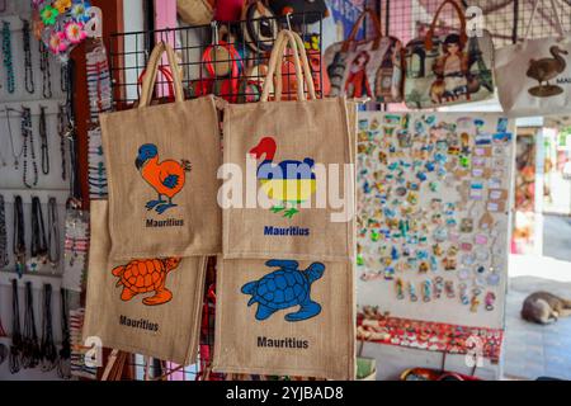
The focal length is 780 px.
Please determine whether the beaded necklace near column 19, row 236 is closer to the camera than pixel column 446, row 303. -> Yes
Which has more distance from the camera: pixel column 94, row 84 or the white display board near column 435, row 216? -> the white display board near column 435, row 216
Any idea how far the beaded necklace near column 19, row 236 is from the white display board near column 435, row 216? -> I get 1.90 m.
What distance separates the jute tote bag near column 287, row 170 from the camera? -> Roughly 1.91 m.
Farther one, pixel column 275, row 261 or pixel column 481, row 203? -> The more distant is pixel column 481, row 203.
